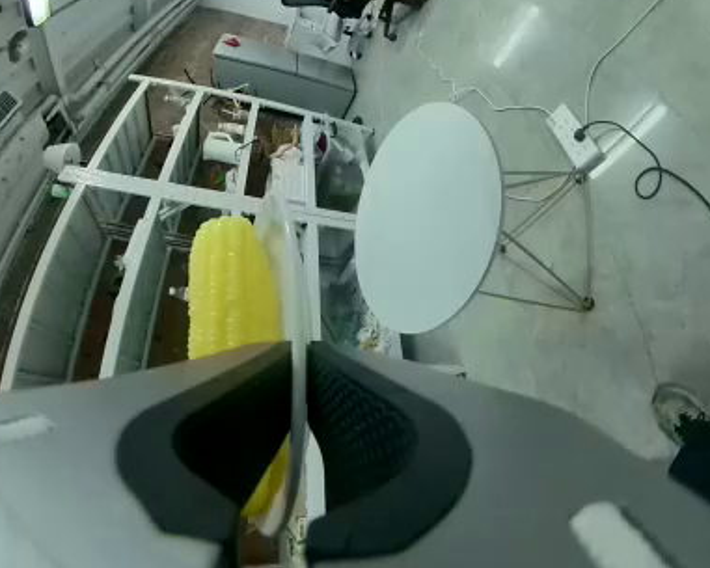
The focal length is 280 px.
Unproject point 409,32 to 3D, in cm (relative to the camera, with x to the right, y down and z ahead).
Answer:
(47.7, -175.4, 151.9)

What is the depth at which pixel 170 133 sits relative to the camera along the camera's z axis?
71.05 inches

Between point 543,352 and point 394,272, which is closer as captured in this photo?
point 394,272

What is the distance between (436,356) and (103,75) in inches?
128.04

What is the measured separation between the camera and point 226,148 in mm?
1479

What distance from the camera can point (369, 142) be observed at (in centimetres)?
206.6

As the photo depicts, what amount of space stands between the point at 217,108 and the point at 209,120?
17.0cm

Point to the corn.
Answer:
[230, 284]

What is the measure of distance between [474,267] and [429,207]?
0.519 ft

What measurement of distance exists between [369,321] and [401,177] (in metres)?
1.014

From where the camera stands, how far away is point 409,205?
22.63 inches

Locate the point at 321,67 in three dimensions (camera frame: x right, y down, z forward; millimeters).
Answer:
(-266, -2107, 2220)

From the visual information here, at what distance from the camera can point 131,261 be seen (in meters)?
0.969

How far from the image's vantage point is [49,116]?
0.994 m

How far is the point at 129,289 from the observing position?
0.934 metres

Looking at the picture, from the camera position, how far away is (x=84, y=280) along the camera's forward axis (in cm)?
119.8

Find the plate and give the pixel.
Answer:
(295, 295)

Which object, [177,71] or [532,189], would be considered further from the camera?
[177,71]

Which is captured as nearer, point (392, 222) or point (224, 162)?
point (392, 222)
